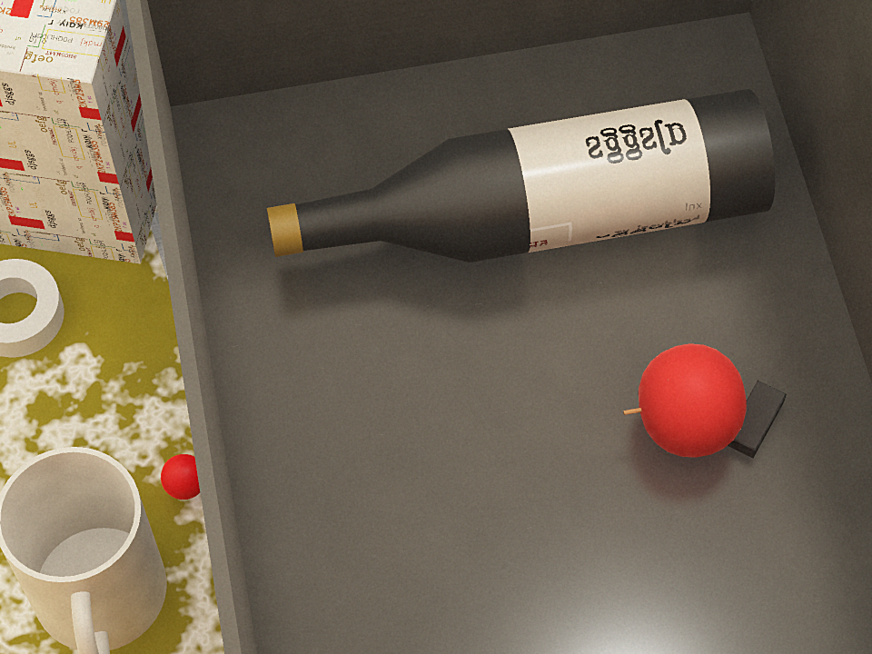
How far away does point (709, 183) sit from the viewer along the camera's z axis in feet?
3.949

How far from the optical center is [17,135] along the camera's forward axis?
114.2 cm

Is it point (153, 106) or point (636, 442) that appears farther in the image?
point (636, 442)

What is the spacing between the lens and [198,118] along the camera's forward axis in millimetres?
1300

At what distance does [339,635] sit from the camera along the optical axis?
1.136 meters

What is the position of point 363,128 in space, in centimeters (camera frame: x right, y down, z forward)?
(-4.6, -12.7, 129.6)

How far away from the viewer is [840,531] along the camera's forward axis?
1.163 metres

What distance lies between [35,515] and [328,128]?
13.02 inches

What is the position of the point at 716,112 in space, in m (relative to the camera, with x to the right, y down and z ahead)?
(0.167, -0.128, 1.210)

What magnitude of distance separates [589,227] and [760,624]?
0.254 meters

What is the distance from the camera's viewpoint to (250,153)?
128.7cm

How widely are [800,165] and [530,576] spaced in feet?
1.071

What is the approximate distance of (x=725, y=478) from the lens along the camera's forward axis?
118.0 centimetres

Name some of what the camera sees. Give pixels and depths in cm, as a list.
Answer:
- bottle (556, 183): 119.2 cm

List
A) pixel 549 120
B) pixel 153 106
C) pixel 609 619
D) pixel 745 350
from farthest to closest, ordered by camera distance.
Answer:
1. pixel 549 120
2. pixel 745 350
3. pixel 609 619
4. pixel 153 106

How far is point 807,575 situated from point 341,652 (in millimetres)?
268

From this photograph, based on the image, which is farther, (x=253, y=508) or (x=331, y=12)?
(x=331, y=12)

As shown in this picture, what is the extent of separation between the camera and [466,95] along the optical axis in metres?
1.307
